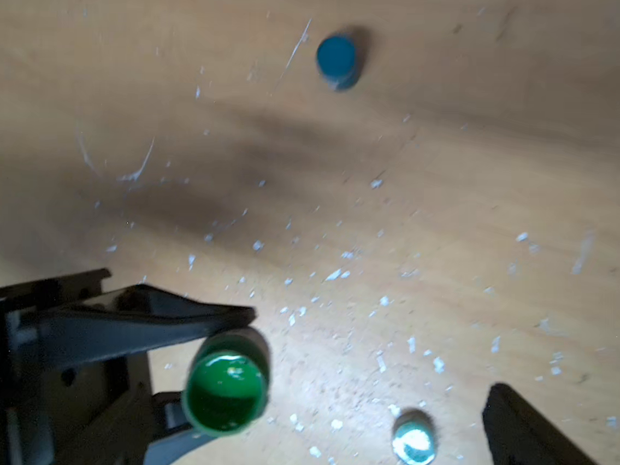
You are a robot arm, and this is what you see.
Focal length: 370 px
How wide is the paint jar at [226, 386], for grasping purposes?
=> 30 mm.
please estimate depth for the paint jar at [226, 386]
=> 137 mm.
